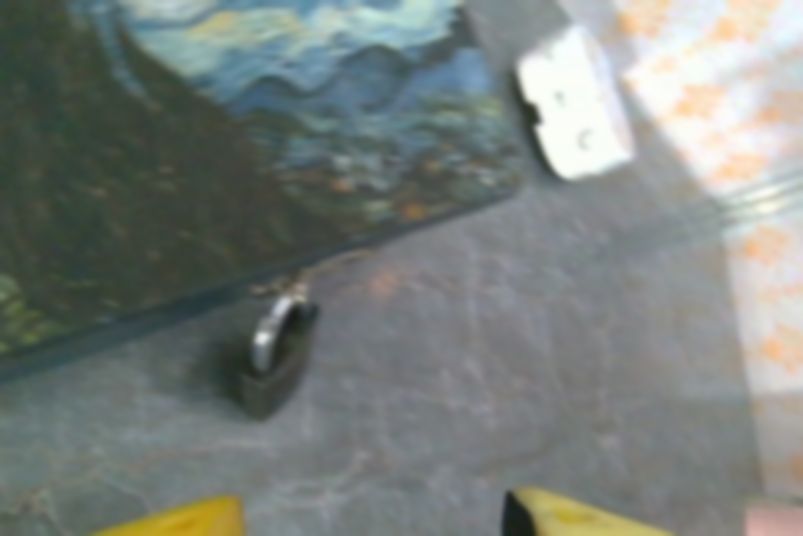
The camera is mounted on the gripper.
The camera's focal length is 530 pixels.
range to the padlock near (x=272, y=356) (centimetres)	15
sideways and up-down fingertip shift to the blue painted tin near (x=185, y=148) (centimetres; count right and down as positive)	[-3, -6]
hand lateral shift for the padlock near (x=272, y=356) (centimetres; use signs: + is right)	-3
